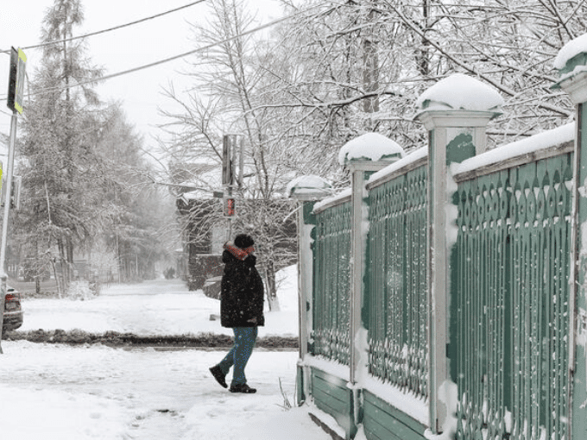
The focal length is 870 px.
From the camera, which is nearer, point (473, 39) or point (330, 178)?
point (473, 39)

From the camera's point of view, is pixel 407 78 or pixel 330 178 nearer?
pixel 407 78

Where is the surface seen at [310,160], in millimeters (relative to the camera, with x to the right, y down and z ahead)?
(248, -873, 12880)

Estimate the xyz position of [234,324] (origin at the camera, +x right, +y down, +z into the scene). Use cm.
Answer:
(-62, 111, 918)

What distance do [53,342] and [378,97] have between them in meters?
8.75

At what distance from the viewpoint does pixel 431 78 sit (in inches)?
366

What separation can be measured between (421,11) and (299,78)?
3.00 meters

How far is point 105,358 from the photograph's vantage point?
537 inches

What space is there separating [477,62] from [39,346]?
31.4ft

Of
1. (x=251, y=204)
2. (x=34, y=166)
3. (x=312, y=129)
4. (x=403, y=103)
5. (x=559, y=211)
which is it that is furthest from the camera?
(x=34, y=166)

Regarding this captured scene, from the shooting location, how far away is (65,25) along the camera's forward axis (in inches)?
1722

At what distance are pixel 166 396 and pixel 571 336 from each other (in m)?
7.58

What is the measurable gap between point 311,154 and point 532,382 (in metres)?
9.64

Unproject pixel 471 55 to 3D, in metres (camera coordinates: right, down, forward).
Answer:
(1.79, -1.65, 8.78)

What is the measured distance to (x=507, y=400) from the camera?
337cm

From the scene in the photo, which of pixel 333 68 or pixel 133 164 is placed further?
pixel 133 164

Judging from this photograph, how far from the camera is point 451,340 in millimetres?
4081

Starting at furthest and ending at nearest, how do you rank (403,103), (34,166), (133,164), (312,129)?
1. (133,164)
2. (34,166)
3. (312,129)
4. (403,103)

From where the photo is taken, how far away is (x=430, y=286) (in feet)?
13.8

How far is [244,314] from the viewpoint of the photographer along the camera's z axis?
917cm

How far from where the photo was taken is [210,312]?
22.8 meters

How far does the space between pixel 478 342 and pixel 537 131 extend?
5.25 m

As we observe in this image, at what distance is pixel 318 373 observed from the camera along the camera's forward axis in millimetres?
7582
